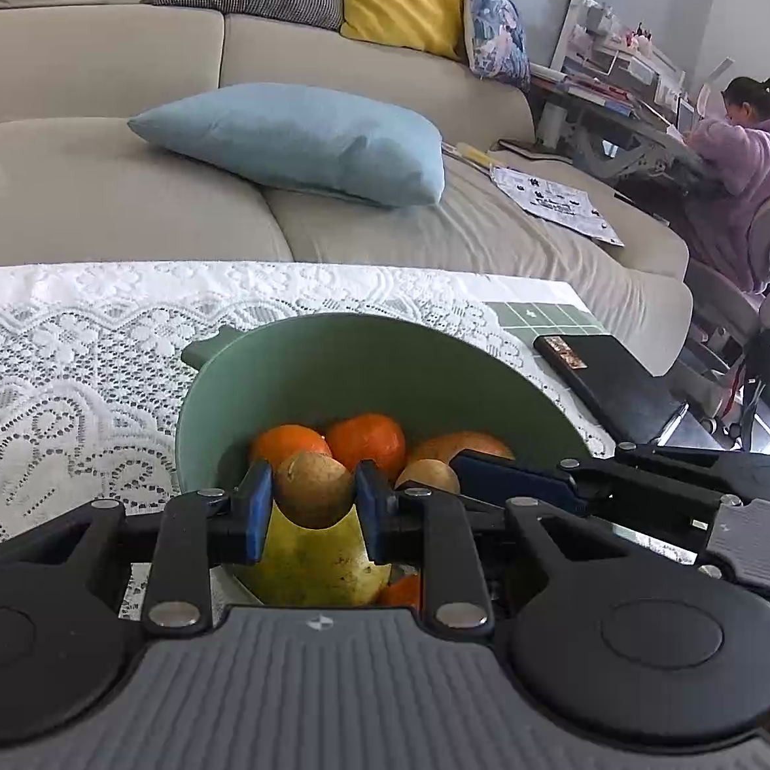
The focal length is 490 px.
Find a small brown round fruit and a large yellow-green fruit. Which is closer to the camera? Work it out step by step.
Small brown round fruit: at (315, 496), depth ≈ 14.5 cm
Large yellow-green fruit: at (307, 567), depth ≈ 16.7 cm
Compare the depths: 14.5 < 16.7
Closer to the camera: small brown round fruit
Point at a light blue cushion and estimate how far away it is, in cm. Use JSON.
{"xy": [282, 136], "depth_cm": 60.3}
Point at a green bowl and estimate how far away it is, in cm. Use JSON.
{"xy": [307, 369], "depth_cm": 26.1}
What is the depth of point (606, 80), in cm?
132.2
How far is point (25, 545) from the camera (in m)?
0.071
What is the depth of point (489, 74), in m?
1.176
